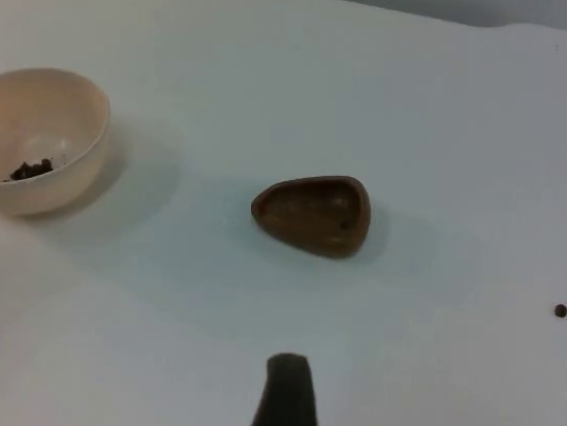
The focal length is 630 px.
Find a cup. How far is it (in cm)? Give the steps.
Location: (312, 215)
Endpoints: (252, 217), (370, 217)
Size in the image = 370 - 252 = 118 px
True size ≈ 9.2 cm
Distance from the camera = focal length × true size / size in the image = 630 × 9.2 / 118 = 49.1 cm
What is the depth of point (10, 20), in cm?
74.2
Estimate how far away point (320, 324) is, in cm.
45.0
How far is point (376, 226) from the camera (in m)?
0.509
